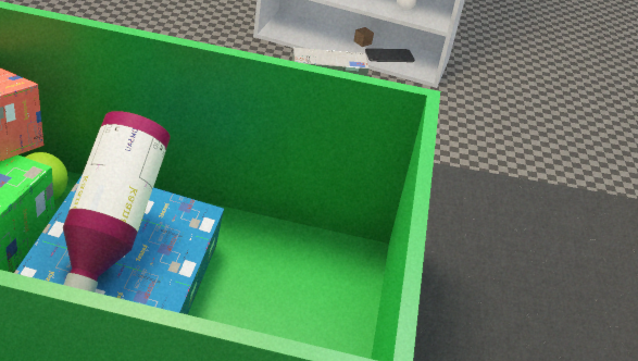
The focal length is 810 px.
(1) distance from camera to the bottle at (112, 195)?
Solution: The camera is 76cm from the bottle at (112, 195).
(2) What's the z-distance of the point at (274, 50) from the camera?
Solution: Roughly 269cm.
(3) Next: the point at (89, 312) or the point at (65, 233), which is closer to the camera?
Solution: That would be the point at (89, 312).
